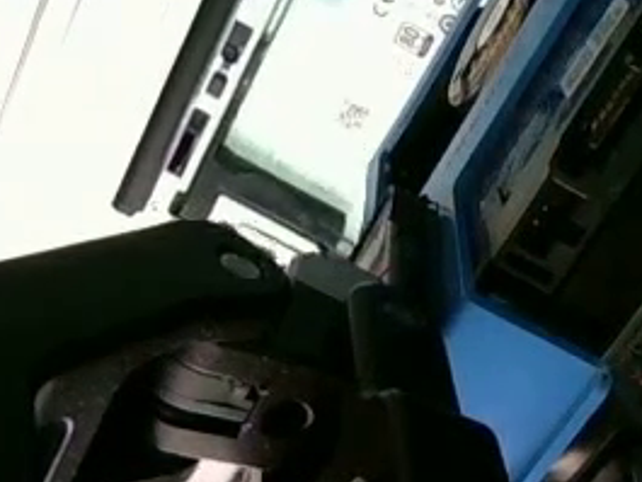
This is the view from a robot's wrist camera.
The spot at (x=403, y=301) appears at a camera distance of 11.8 centimetres.
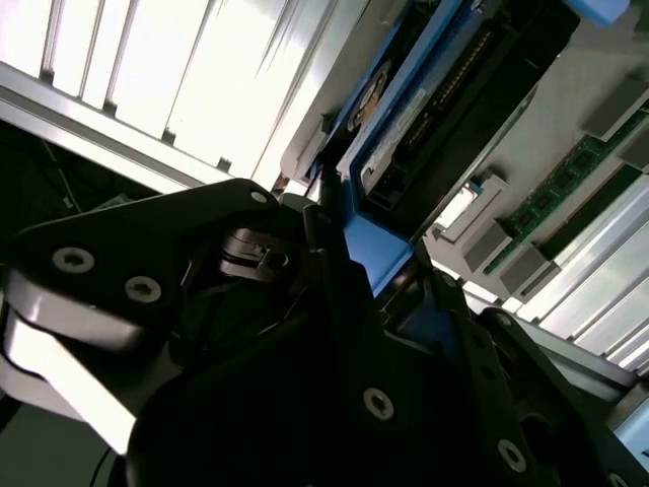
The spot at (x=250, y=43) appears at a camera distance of 23.5 centimetres.
